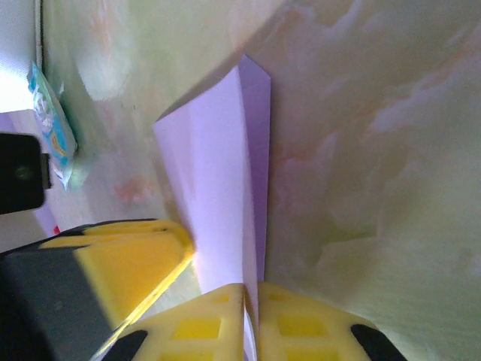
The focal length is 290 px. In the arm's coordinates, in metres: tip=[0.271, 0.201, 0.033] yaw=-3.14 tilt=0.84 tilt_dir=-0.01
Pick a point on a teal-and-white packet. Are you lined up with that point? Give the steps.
Teal-and-white packet: at (52, 128)
Spot straight below the gripper: (290, 265)
Error right in the picture: about -0.230 m
Error up in the picture: about 0.016 m
Picture right, in the arm's axes = (cos(yaw), sin(yaw)) = (cos(-3.14), sin(-3.14)) = (-1.000, -0.002)
Picture up, in the arm's axes = (-sin(yaw), cos(yaw)) = (0.002, -1.000)
Move = error right * picture right + error up * picture up = -0.230 * (-1.000, -0.002) + 0.016 * (0.002, -1.000) = (0.230, -0.016) m
Goal = tip + move = (0.271, 0.201) + (0.230, -0.016) = (0.501, 0.185) m
Distance to move = sqrt(0.230^2 + (-0.016)^2) = 0.231 m
Lined up (within 0.02 m)? 0.231 >= 0.02, so no
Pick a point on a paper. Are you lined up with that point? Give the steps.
Paper: at (219, 166)
Spot straight below the gripper: (290, 265)
Error right in the picture: about -0.032 m
Error up in the picture: about 0.031 m
Picture right, in the arm's axes = (cos(yaw), sin(yaw)) = (cos(-3.14), sin(-3.14)) = (-1.000, -0.002)
Picture up, in the arm's axes = (-sin(yaw), cos(yaw)) = (0.002, -1.000)
Move = error right * picture right + error up * picture up = -0.032 * (-1.000, -0.002) + 0.031 * (0.002, -1.000) = (0.032, -0.031) m
Goal = tip + move = (0.271, 0.201) + (0.032, -0.031) = (0.303, 0.170) m
Distance to move = sqrt(0.032^2 + (-0.031)^2) = 0.045 m
Lined up (within 0.02 m)? 0.045 >= 0.02, so no
